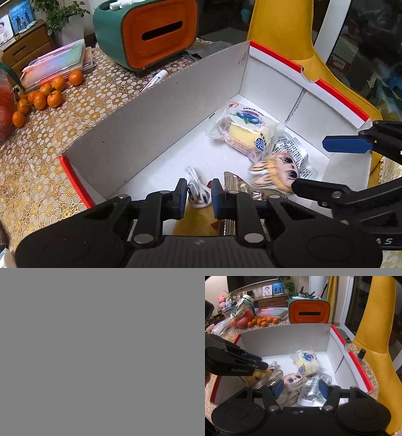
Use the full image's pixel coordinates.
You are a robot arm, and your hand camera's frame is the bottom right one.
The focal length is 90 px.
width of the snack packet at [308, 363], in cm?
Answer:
5.9
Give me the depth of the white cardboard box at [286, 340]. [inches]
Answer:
10.5
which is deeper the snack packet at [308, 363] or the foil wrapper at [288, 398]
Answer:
snack packet
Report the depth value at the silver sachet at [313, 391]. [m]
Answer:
0.207
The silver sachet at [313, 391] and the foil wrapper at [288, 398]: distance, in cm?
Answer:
6.0
